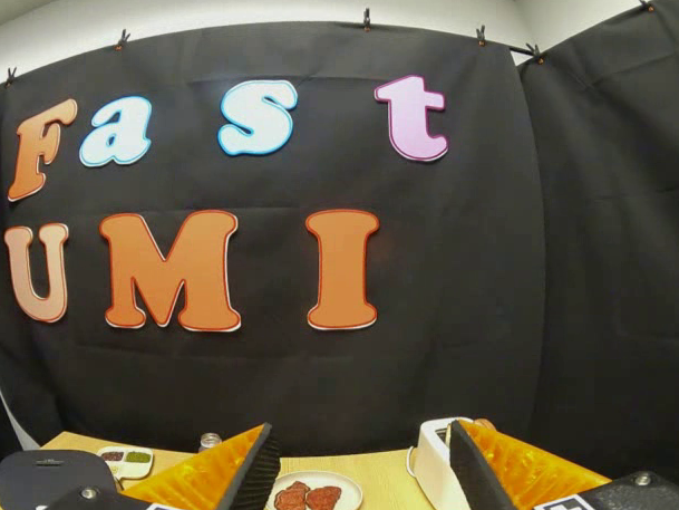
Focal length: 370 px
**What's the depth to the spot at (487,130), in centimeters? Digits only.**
92.1

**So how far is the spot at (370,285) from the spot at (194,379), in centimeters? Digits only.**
51.7

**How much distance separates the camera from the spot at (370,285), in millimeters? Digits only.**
856

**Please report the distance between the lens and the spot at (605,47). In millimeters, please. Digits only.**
625

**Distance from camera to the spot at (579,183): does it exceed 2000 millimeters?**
no

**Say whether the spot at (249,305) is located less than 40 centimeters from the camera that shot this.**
no

